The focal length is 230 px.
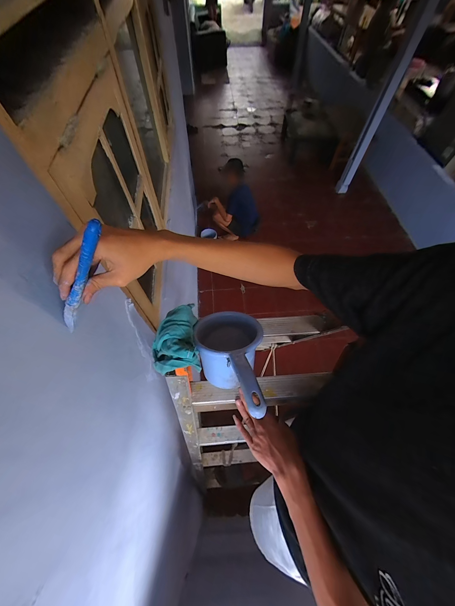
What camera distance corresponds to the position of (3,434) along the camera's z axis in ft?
0.714

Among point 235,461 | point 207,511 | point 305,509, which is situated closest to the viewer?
point 305,509

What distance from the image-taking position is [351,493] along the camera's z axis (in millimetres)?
250

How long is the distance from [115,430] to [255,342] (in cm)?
32.9

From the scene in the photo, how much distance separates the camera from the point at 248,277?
0.381m

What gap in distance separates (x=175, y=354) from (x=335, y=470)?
0.875 ft

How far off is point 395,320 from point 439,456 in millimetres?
133

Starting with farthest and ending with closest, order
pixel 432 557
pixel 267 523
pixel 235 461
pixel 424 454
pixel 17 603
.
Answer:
pixel 235 461
pixel 267 523
pixel 17 603
pixel 424 454
pixel 432 557

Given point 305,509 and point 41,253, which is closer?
point 41,253

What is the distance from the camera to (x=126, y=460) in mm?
484

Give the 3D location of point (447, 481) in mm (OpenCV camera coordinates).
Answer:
(157, 128, 165)

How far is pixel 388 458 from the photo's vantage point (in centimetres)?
22.0

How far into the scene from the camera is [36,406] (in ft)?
0.855

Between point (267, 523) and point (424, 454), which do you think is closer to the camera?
point (424, 454)

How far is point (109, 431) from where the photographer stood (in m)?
0.439

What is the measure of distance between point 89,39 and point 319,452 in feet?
2.849

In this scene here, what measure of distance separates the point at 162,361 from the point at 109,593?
0.384 metres

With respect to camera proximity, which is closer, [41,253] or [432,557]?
[432,557]

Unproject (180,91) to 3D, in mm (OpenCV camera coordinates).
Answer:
(-335, -1497, 1631)

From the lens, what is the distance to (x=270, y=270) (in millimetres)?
368

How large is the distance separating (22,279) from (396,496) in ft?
1.374

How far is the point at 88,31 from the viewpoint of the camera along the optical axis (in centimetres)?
45.9

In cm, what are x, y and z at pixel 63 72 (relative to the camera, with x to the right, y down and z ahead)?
(-26.1, -36.8, 36.7)
